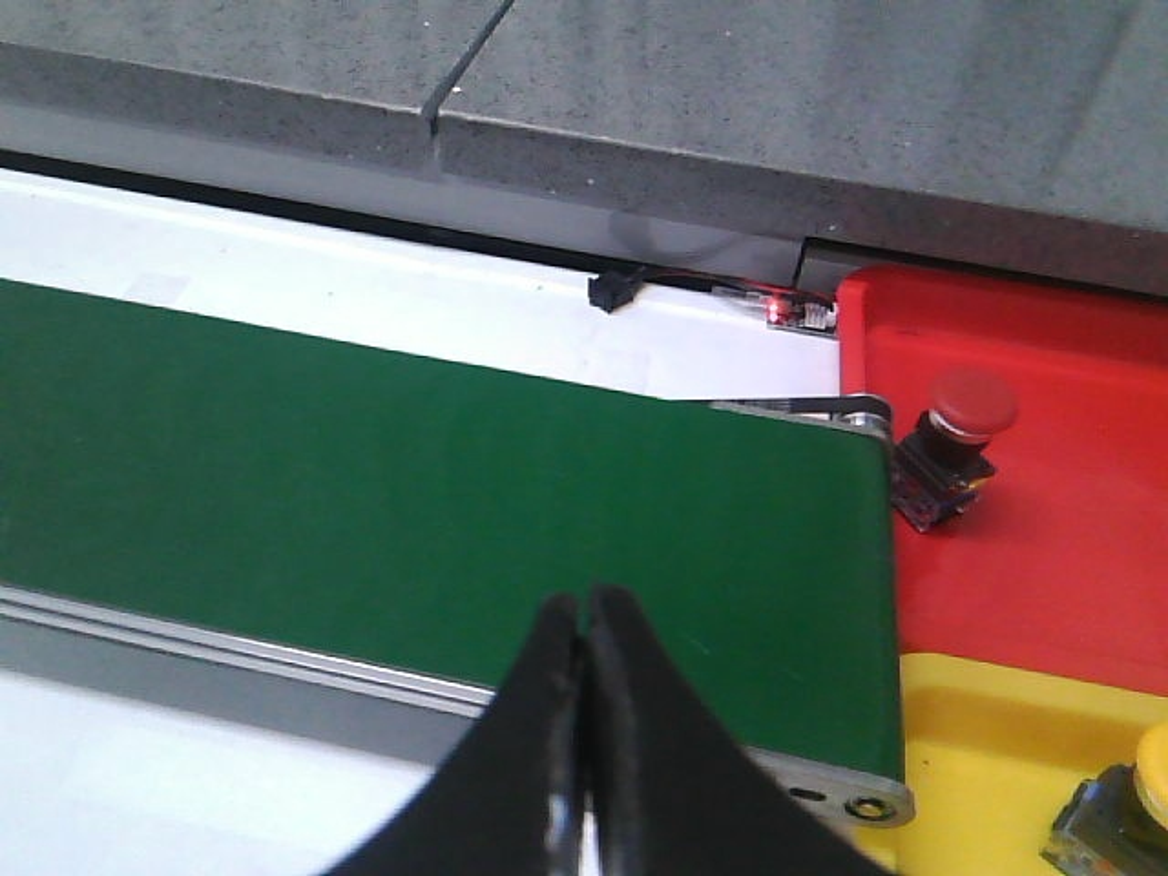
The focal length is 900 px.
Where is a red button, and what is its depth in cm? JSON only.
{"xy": [975, 400], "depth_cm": 39.2}
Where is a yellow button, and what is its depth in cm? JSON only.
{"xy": [1154, 743], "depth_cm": 28.9}
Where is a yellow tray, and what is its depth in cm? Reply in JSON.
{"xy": [1004, 740], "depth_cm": 35.6}
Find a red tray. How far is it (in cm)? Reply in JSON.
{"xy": [1048, 579], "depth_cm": 42.2}
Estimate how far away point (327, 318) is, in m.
0.525
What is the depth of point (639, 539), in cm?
34.2
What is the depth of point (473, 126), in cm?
50.2
